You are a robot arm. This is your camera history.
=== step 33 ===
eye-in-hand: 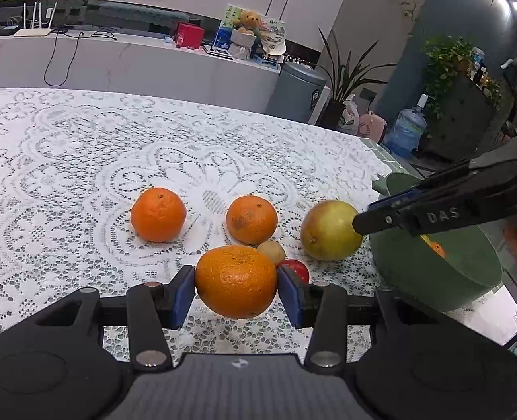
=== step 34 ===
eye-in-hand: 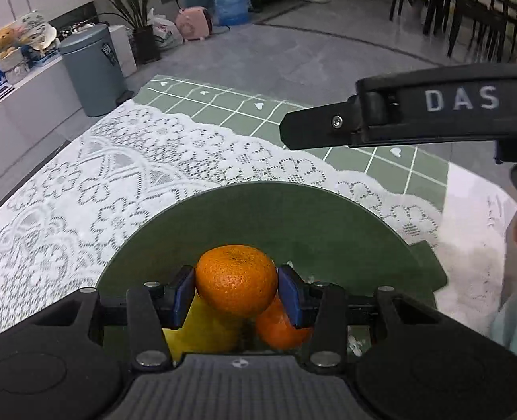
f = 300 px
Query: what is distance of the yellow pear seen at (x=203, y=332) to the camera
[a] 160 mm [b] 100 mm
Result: [a] 160 mm
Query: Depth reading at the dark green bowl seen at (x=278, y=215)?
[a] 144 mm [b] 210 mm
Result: [b] 210 mm
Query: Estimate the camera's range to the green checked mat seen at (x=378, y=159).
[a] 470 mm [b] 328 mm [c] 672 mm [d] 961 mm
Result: [b] 328 mm
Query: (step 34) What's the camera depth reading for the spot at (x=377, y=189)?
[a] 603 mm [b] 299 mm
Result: [b] 299 mm
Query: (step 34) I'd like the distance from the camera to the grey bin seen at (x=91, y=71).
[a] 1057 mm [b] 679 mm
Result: [a] 1057 mm
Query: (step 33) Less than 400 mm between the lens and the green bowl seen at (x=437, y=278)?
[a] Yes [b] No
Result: [a] Yes
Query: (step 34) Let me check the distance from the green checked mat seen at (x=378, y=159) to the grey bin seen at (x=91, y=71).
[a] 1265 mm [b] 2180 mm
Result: [a] 1265 mm
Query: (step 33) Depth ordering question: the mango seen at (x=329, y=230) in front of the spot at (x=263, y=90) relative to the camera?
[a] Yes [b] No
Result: [a] Yes
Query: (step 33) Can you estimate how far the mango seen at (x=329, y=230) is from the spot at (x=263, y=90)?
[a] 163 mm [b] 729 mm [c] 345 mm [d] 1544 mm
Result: [d] 1544 mm
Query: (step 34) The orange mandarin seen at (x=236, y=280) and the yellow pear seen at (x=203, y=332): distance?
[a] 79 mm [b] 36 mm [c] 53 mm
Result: [c] 53 mm
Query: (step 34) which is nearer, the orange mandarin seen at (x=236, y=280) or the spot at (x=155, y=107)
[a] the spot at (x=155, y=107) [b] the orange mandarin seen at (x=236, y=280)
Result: [b] the orange mandarin seen at (x=236, y=280)
